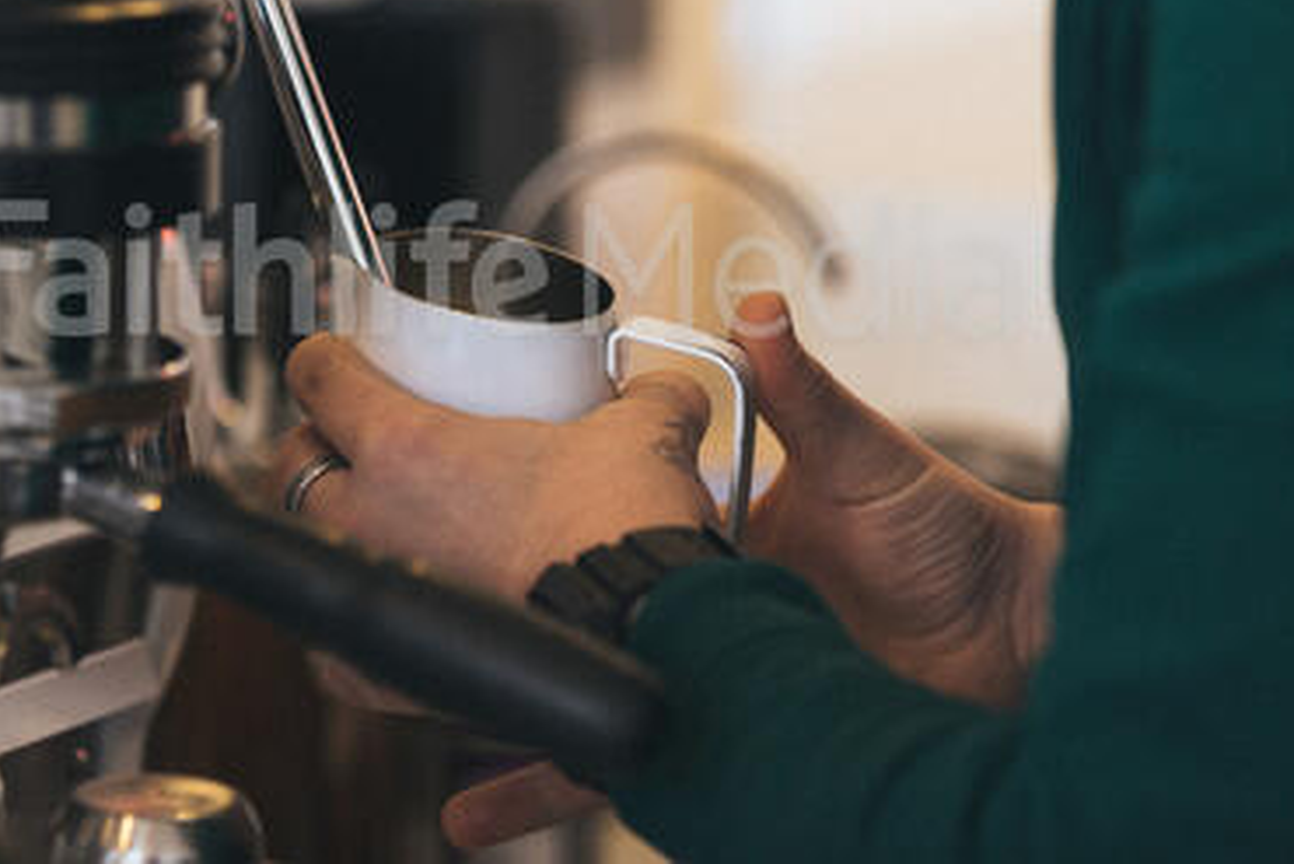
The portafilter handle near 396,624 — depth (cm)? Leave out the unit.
64
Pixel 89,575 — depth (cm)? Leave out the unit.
87
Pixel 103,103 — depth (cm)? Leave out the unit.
65
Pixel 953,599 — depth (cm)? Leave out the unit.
94
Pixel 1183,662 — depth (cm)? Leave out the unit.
67
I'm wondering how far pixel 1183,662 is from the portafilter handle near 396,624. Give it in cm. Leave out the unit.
17
